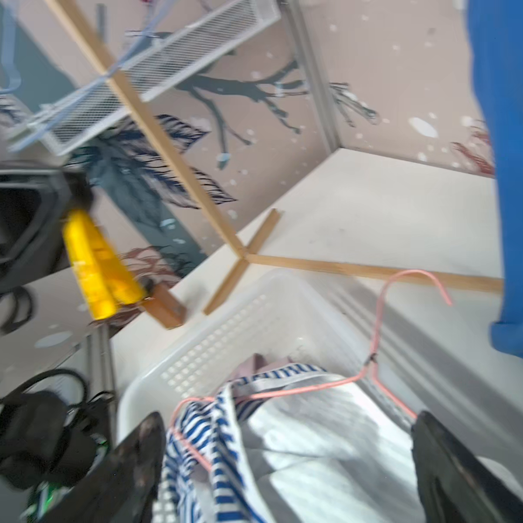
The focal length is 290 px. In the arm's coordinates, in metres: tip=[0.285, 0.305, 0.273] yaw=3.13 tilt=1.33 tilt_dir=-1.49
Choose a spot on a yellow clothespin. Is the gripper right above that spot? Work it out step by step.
Yellow clothespin: pixel (97, 268)
Where the gripper would land: below the picture
Error right in the picture: about -0.094 m
Error up in the picture: about 0.072 m
Picture right, in the arm's axes = (cos(yaw), sin(yaw)) = (cos(3.13), sin(3.13)) = (-1.000, 0.012)
Picture up, in the arm's axes = (-sin(yaw), cos(yaw)) = (-0.012, -1.000)
Move = error right * picture right + error up * picture up = -0.094 * (-1.000, 0.012) + 0.072 * (-0.012, -1.000) = (0.093, -0.073) m
New position = tip + move = (0.285, 0.305) + (0.093, -0.073) = (0.378, 0.232) m
Length of the move = sqrt(0.093^2 + (-0.073)^2) = 0.118 m
Lined up (within 0.02 m)? 0.118 >= 0.02, so no
